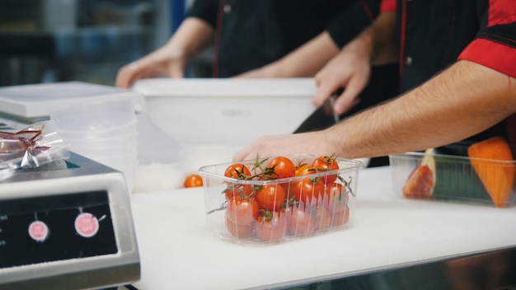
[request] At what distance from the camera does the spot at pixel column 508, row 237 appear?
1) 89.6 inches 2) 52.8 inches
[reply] 2
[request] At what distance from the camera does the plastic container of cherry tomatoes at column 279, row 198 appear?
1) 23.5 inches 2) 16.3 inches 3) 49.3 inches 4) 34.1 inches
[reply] 3
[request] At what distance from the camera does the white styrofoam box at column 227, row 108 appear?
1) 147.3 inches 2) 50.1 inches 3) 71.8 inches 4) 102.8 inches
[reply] 3
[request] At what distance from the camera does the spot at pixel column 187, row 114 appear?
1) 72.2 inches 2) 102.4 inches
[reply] 1
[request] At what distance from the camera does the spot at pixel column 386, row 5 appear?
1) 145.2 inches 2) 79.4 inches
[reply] 2
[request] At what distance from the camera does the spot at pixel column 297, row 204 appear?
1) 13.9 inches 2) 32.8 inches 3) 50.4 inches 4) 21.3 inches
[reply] 3
